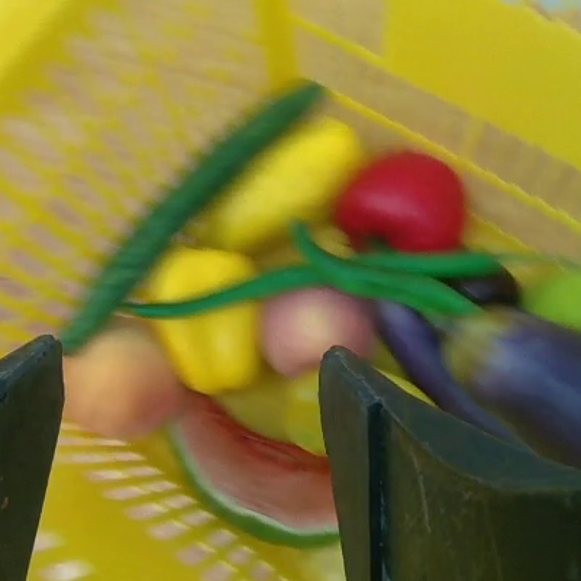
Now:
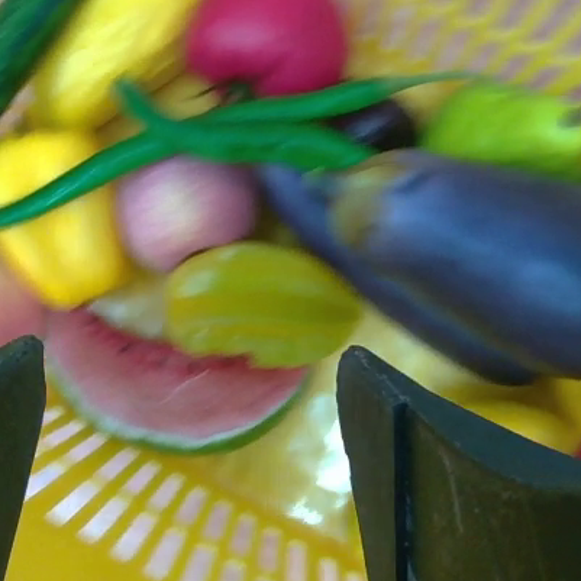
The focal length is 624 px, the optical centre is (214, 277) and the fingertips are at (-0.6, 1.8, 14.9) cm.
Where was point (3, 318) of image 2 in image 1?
[153, 391]
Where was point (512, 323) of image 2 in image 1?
out of view
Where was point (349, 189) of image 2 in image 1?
[463, 328]
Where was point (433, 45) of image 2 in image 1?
[542, 236]
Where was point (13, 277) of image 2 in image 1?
[168, 360]
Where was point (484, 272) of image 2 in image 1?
[576, 414]
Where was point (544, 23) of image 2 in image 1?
out of view
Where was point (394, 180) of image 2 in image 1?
[503, 327]
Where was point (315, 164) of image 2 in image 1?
[433, 308]
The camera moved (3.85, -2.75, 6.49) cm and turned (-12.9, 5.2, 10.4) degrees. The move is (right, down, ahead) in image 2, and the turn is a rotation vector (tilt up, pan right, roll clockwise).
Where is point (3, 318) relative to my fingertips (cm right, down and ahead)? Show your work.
Same point in image 1: (153, 391)
Lens distortion: small
With the camera's turn undone = (153, 391) rotated by (12.9, -5.2, -10.4) degrees = (106, 265)
Parallax in x = 106 - 3 = 103 px
Pixels from centre = 106 - 214 = -108 px
Depth = (focal length · move right - pixels from centre · move ahead) / parallax = (624 · 3.85 - (-108) · 6.49) / 103 = (2402.4 - (-700.92)) / 103 = 3103.32 / 103 = 30.1 cm
Right of the camera = (x - centre x) · depth / focal length = (3 - 214) · 30.1 / 624 = -10.2 cm
Down from the camera = (y - centre y) · depth / focal length = (318 - 277) · 30.1 / 624 = 2.0 cm
From the fingertips = (right, down, depth) - fingertips = (-10.2, 2.0, 30.1) - (-0.6, 1.8, 14.9) = (-9.6, 0.2, 15.2) cm
Would the fingertips close on that exact spot? no
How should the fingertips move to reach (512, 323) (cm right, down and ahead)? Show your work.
Same point in image 1: out of view, so can't triangulate
Estimated depth ≈ 23.2 cm
Right of the camera = (x - centre x) · depth / focal length = (512 - 214) · 23.2 / 624 = 11.1 cm
Down from the camera = (y - centre y) · depth / focal length = (323 - 277) · 23.2 / 624 = 1.7 cm
From the fingertips = (right, down, depth) - fingertips = (11.1, 1.7, 23.2) - (-0.6, 1.8, 14.9) = (11.7, -0.1, 8.3) cm
Would the fingertips close on that exact spot? no
